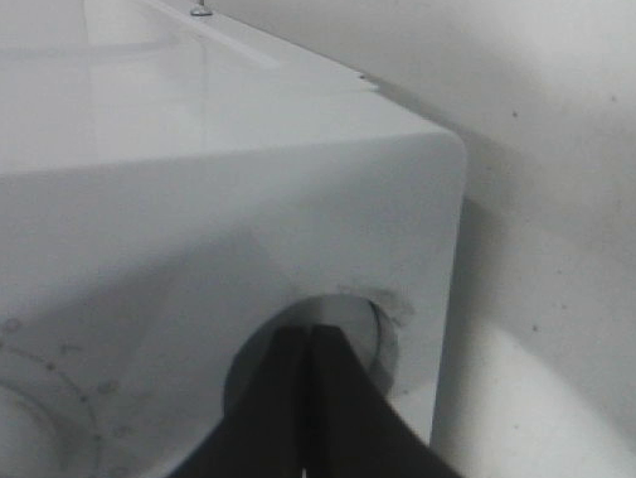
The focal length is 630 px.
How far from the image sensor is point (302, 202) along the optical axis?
101 millimetres

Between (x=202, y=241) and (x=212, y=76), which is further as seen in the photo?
(x=212, y=76)

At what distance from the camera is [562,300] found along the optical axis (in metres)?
0.120

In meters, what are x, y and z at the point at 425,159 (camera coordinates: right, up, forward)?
(0.018, 0.014, 0.108)

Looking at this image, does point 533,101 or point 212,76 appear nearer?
point 533,101

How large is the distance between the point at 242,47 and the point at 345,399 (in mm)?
118

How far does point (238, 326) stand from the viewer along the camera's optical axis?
10.5 centimetres

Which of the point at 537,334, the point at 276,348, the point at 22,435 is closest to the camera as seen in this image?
the point at 22,435

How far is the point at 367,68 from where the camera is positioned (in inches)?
6.96

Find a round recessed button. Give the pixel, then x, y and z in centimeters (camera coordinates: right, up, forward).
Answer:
(373,333), at (1.0, -1.7, 11.8)

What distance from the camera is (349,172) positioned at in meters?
0.103

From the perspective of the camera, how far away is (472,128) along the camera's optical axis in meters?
0.137

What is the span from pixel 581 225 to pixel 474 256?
3.3cm

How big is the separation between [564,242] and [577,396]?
0.029 metres

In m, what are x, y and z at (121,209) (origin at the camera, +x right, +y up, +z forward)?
(-0.028, 0.004, 0.089)

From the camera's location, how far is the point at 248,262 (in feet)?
0.331

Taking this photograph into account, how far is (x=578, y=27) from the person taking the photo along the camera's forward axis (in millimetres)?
107

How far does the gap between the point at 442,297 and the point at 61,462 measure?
0.234 ft
